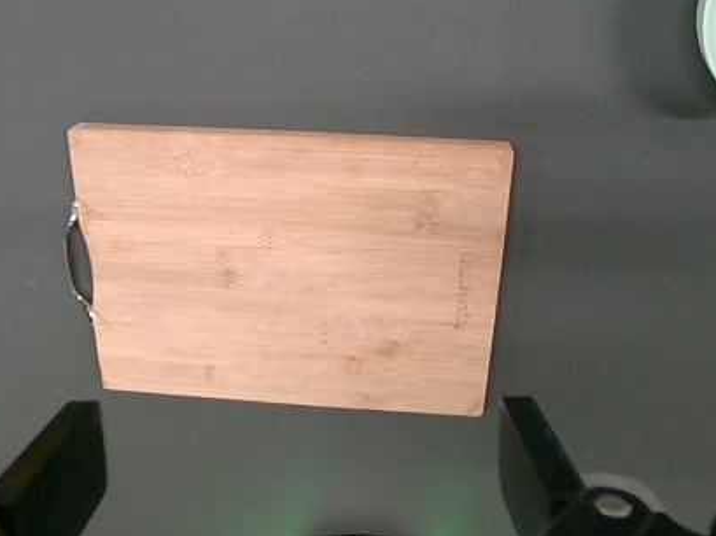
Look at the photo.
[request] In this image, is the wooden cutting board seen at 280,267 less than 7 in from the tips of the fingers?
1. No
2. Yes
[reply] 1
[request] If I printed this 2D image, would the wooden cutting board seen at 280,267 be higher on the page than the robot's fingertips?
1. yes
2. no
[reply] 1
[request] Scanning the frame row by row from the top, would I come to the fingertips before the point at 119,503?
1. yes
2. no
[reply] 1
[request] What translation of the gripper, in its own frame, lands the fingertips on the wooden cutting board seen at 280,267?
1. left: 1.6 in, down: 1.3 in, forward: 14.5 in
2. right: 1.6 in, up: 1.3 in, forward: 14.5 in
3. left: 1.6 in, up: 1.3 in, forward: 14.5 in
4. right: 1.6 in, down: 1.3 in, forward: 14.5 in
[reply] 1
